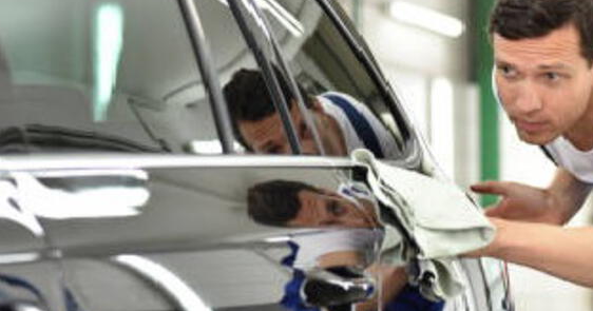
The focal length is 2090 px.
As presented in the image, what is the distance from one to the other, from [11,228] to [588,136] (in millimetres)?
2016

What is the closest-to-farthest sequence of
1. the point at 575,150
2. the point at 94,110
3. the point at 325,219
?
the point at 94,110 < the point at 325,219 < the point at 575,150

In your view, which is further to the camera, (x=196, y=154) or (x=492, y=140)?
(x=492, y=140)

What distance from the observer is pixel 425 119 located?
16.7 metres

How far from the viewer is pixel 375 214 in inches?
108

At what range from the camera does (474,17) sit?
18.0 metres

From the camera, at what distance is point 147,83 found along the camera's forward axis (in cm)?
231

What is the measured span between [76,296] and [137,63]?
534 millimetres

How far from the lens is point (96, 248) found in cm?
188

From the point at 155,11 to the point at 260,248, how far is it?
0.32 metres

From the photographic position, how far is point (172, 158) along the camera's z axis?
2.18m

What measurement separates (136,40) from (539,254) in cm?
84

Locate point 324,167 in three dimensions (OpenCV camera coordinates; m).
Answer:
(0.04, 0.01, 2.68)

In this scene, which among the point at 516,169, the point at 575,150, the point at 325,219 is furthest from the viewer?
the point at 516,169

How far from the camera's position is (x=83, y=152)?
2.03 meters

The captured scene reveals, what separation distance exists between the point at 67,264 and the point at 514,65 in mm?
1614

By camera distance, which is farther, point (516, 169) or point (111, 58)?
point (516, 169)

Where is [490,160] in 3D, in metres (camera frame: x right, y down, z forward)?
(1.66, 0.05, 17.89)

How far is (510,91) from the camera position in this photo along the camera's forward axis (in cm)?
337

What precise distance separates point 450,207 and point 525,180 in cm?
1502

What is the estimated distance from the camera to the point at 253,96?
8.63 feet

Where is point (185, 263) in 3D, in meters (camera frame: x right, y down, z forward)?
(-0.11, 0.11, 2.06)

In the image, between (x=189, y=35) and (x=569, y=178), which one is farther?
(x=569, y=178)
